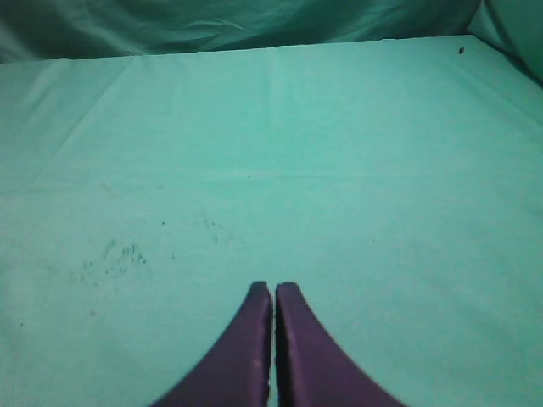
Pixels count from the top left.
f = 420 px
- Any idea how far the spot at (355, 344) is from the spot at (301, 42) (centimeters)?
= 56
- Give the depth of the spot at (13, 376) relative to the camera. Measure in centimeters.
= 26
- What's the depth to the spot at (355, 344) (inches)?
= 10
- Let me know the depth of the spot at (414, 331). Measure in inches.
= 10
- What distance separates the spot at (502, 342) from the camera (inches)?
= 10
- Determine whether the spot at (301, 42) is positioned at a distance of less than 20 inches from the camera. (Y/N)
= N
